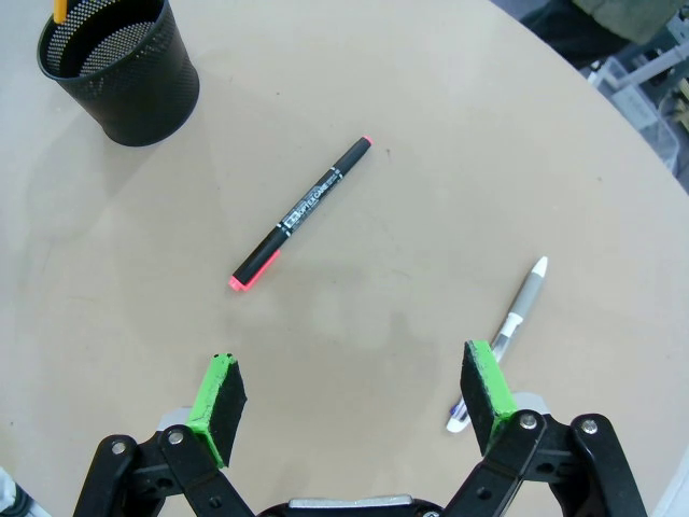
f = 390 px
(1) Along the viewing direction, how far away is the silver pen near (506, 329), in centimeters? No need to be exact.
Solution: 26
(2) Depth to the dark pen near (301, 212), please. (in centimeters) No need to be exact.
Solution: 24
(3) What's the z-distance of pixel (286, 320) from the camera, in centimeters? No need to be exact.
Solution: 24
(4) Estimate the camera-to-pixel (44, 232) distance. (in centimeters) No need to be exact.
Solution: 22
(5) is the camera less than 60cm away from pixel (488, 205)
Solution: yes
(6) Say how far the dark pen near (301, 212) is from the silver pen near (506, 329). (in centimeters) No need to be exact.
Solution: 16
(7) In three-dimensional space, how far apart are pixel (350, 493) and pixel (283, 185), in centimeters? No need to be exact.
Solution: 21
